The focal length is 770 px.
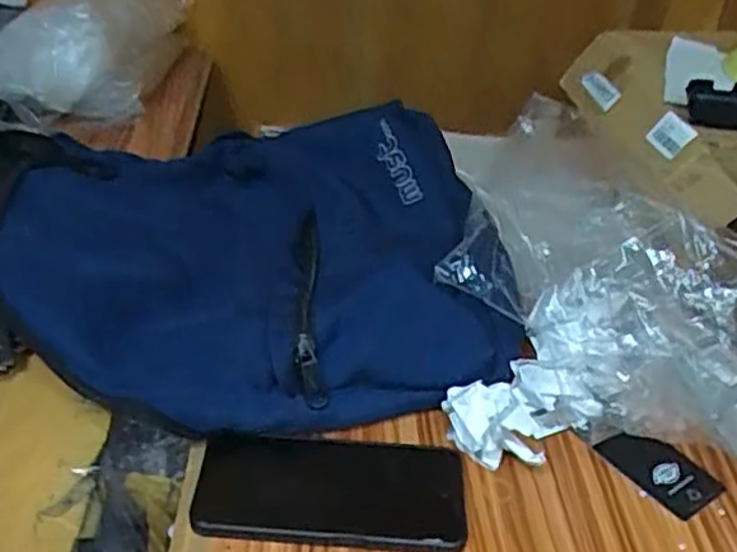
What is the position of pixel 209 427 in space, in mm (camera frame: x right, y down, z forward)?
(-106, 101, 505)

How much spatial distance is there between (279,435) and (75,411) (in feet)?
0.487

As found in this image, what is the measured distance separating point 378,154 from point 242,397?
0.281 m

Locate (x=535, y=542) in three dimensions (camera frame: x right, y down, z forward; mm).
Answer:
(103, 166, 483)

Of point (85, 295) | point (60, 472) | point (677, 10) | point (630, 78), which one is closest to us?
point (60, 472)

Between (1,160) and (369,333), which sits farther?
(1,160)

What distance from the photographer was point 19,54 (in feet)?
2.928

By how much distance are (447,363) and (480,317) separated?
0.042 metres

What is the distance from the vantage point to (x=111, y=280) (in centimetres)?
57.9

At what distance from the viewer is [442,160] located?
0.700m

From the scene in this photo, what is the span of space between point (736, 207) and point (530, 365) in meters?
0.228

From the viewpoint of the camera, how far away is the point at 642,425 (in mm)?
488

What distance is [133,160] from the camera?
0.705 m

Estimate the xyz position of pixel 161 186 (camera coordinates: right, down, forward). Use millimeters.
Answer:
(-191, -83, 696)

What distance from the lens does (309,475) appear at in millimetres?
507

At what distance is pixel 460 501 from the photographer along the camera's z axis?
0.502m

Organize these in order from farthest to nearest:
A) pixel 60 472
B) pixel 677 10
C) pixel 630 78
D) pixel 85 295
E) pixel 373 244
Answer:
pixel 677 10
pixel 630 78
pixel 373 244
pixel 85 295
pixel 60 472

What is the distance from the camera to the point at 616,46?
80.6cm

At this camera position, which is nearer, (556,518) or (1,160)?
(556,518)

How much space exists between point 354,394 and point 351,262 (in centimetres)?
12.3

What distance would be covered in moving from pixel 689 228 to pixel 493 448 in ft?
0.631

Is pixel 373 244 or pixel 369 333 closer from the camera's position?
pixel 369 333

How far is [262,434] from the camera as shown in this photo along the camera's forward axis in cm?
52.4
